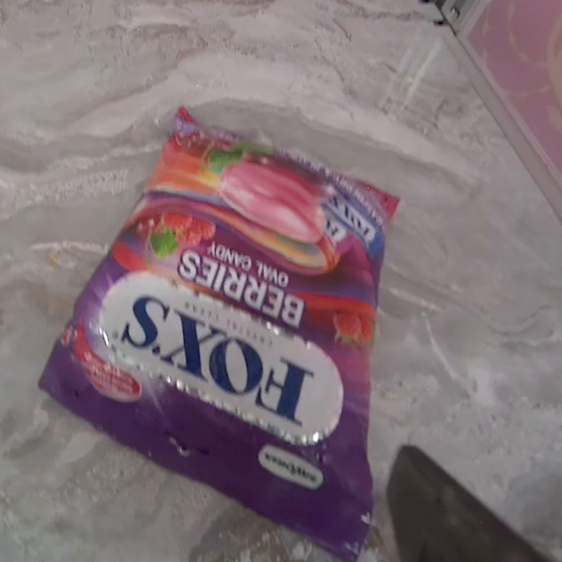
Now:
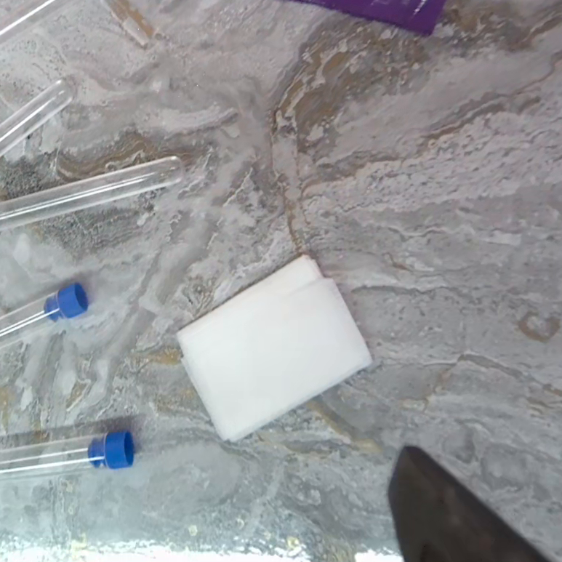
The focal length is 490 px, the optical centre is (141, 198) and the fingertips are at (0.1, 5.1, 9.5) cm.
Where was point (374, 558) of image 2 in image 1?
out of view
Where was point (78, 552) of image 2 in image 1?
out of view
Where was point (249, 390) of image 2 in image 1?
out of view
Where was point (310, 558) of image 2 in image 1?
out of view
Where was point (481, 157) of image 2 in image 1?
out of view
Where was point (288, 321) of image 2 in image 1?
out of view
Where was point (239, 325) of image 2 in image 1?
out of view
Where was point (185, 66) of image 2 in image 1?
[27, 559]
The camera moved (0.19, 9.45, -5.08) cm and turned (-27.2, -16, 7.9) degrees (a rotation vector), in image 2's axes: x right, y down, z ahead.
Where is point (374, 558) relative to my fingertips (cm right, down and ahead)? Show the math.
Match in image 1: out of view, so can't triangulate
Depth by eye ~ 21.3 cm
Right of the camera ~ 10.1 cm
Down from the camera ~ 14.6 cm
Offset = (right, down, depth) - fingertips = (10.1, 14.6, 21.3) - (0.1, 5.1, 9.5) = (10.0, 9.5, 11.8) cm
Between the fingers? no
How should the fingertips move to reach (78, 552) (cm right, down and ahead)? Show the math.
Match in image 1: out of view, so can't triangulate
Depth by eye ~ 24.6 cm
Right of the camera ~ -3.2 cm
Down from the camera ~ 16.6 cm
Offset = (right, down, depth) - fingertips = (-3.2, 16.6, 24.6) - (0.1, 5.1, 9.5) = (-3.3, 11.5, 15.1) cm
Between the fingers? no
